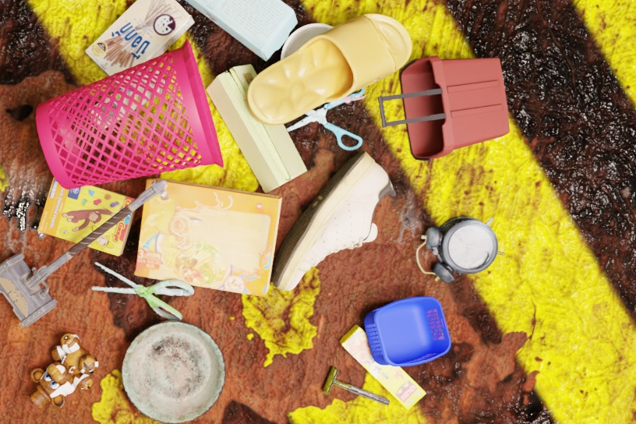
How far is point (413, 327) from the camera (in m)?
1.043
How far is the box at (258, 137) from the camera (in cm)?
106.3
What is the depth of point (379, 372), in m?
1.091
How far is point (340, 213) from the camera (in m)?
1.026
